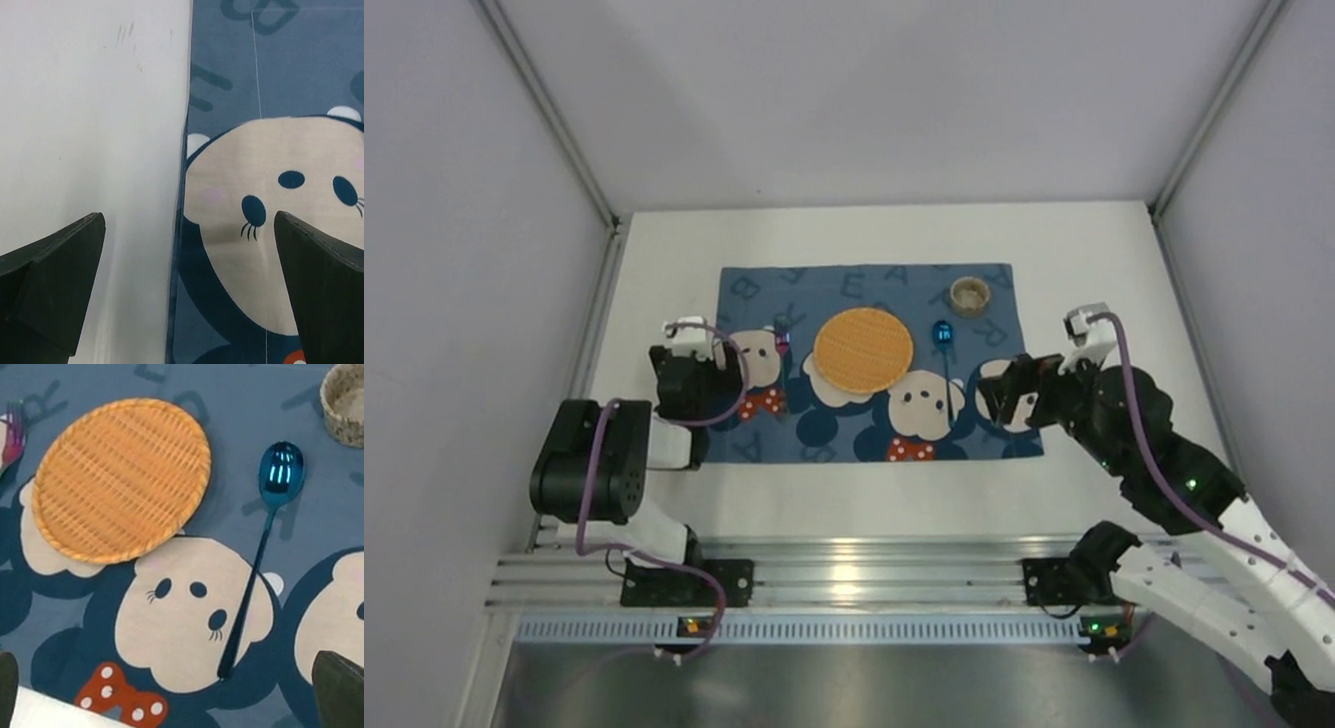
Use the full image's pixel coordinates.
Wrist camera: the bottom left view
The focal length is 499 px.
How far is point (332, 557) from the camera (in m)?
0.399
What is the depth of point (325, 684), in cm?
14.1
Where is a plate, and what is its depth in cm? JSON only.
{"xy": [123, 478], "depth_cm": 48.1}
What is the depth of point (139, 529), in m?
0.446
